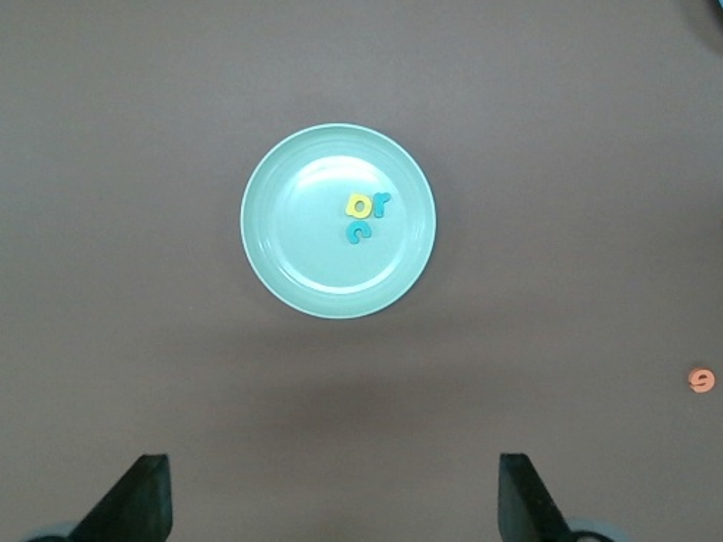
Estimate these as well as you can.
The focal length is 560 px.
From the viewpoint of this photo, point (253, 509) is 635 mm away.
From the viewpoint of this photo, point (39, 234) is 595 mm away.
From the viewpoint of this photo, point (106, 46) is 568 mm away.
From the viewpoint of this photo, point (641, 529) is 633 mm away.
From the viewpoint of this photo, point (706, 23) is 558 mm away.
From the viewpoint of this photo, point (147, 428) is 623 mm away.
